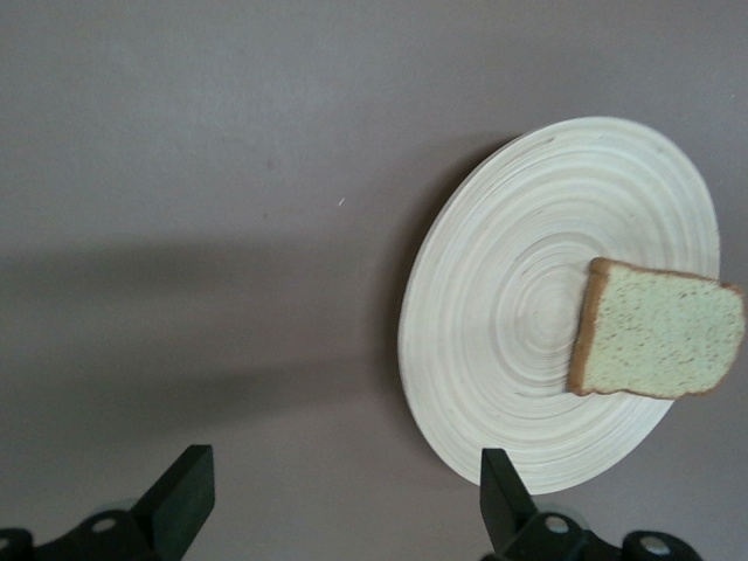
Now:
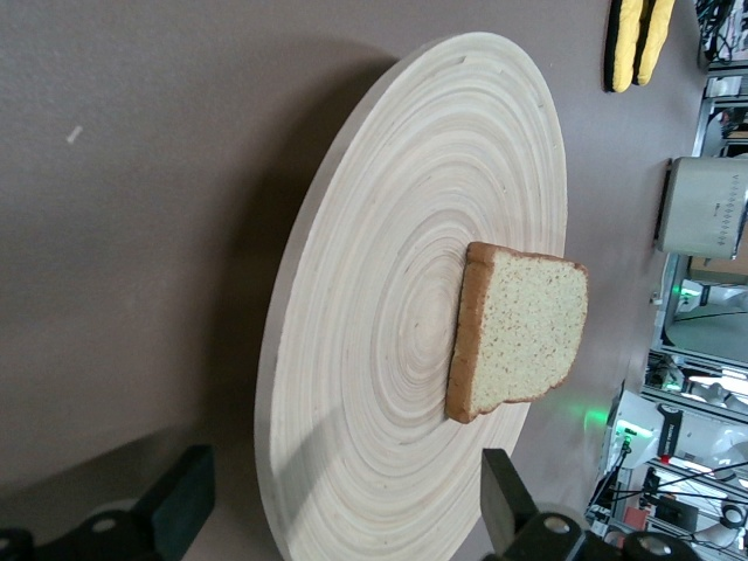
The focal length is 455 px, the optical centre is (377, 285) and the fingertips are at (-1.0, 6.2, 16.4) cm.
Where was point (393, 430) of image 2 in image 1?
[510, 381]
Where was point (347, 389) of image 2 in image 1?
[468, 338]
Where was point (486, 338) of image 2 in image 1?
[602, 332]
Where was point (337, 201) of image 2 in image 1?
[448, 229]
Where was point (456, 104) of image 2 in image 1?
[557, 164]
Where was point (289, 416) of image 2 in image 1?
[417, 336]
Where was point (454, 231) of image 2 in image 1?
[574, 248]
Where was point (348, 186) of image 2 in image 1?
[457, 221]
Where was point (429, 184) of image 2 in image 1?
[542, 215]
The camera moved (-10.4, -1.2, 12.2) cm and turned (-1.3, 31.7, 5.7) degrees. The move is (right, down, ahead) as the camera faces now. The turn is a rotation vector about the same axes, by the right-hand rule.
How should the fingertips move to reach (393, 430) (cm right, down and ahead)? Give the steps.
Same point in image 1: (510, 381)
Lens distortion: small
With the camera's turn undone = (510, 381) rotated by (1.3, -31.7, -5.7) degrees = (260, 368)
Shift in x = 260 - 393 = -133 px
Pixels from centre = 260 - 377 = -117 px
Depth = (focal length × move right - pixels from centre × move ahead) / shift = (455 × (-10.4) - (-117) × 12.2) / (-133) = (-4732 - (-1427.4)) / (-133) = -3304.6 / (-133) = 24.8 cm
Right of the camera = (x - centre x) × depth / focal length = (393 - 377) × 24.8 / 455 = 0.9 cm
Down from the camera = (y - centre y) × depth / focal length = (430 - 285) × 24.8 / 455 = 7.9 cm
From the fingertips = (right, down, depth) - fingertips = (0.9, 7.9, 24.8) - (-1.0, 6.2, 16.4) = (1.9, 1.7, 8.4) cm
Would closing now pinch that exact spot? no
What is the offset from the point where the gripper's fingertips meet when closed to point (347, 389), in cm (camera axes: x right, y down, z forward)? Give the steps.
Same point in image 1: (468, 338)
Lens distortion: small
With the camera's turn undone = (468, 338) rotated by (1.3, -31.7, -5.7) degrees = (213, 333)
Shift in x = 213 - 347 = -134 px
Pixels from centre = 213 - 377 = -164 px
Depth = (focal length × move right - pixels from centre × move ahead) / shift = (455 × (-10.4) - (-164) × 12.2) / (-134) = (-4732 - (-2000.8)) / (-134) = -2731.2 / (-134) = 20.4 cm
Right of the camera = (x - centre x) × depth / focal length = (347 - 377) × 20.4 / 455 = -1.3 cm
Down from the camera = (y - centre y) × depth / focal length = (389 - 285) × 20.4 / 455 = 4.7 cm
From the fingertips = (right, down, depth) - fingertips = (-1.3, 4.7, 20.4) - (-1.0, 6.2, 16.4) = (-0.3, -1.5, 4.0) cm
Would closing now pinch that exact spot? no
